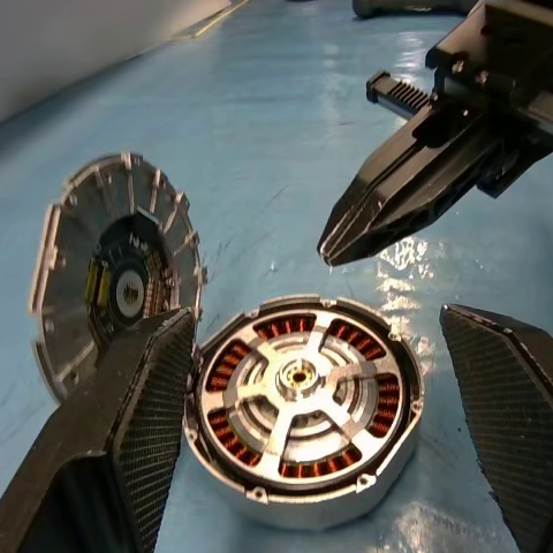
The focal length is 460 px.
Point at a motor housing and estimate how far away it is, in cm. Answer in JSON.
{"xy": [373, 455], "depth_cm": 15.4}
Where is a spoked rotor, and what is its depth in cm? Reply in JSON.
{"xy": [298, 381], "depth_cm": 18.1}
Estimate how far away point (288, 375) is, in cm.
18.3
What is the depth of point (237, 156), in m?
0.413
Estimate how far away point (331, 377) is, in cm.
18.1
